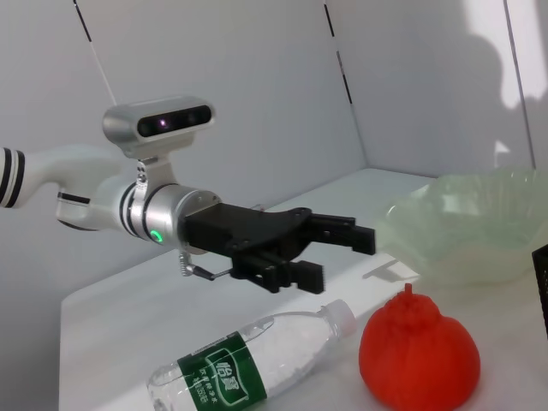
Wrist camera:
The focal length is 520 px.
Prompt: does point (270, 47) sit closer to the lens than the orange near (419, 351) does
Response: no

